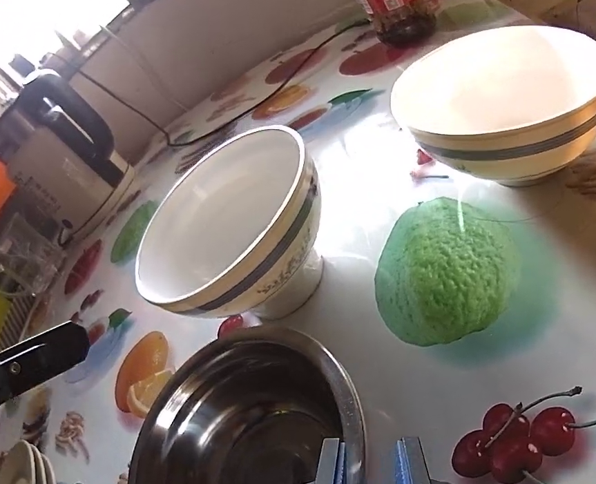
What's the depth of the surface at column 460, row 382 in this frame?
Seen from the camera, the surface at column 460, row 382 lies at a depth of 15.6 centimeters.
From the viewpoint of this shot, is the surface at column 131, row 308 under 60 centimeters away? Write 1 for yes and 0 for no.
1
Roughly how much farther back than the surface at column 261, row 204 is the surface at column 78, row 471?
The depth gap between the surface at column 261, row 204 and the farther surface at column 78, row 471 is 3.8 centimeters.
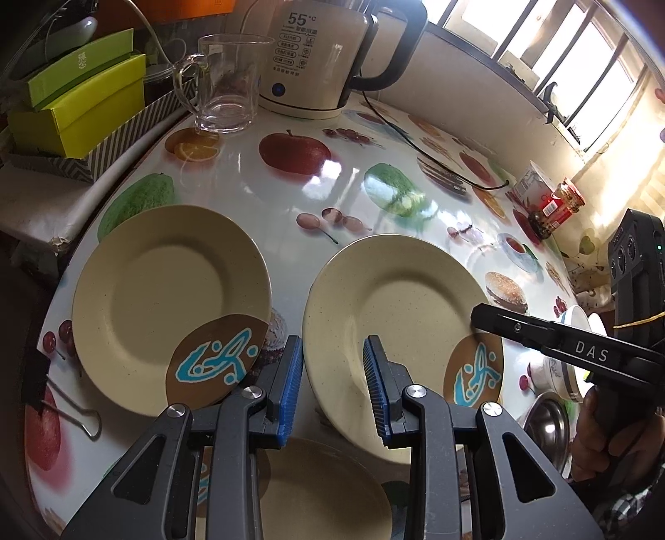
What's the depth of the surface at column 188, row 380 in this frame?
Seen from the camera, the surface at column 188, row 380 lies at a depth of 12.1 centimeters.
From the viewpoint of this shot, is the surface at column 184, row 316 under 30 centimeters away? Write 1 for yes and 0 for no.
1
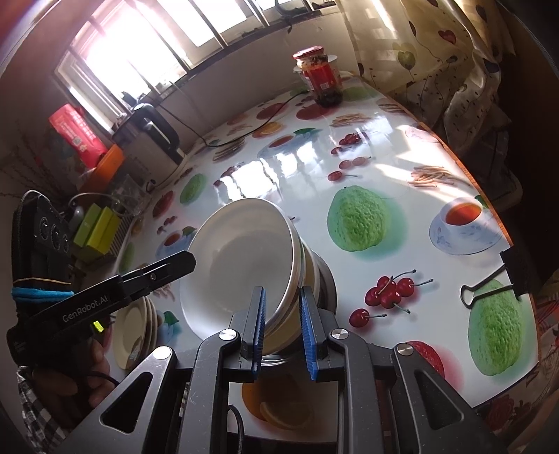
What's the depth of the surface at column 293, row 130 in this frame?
Seen from the camera, the surface at column 293, row 130 lies at a depth of 39.7 centimeters.
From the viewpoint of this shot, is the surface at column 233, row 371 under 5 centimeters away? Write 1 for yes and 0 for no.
0
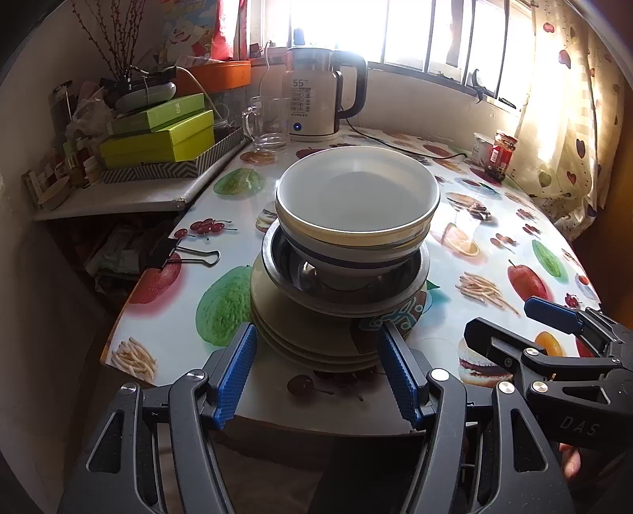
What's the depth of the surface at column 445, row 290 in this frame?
Seen from the camera, the surface at column 445, row 290 lies at a depth of 23.2 centimeters.
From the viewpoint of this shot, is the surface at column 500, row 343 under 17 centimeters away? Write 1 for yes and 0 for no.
1
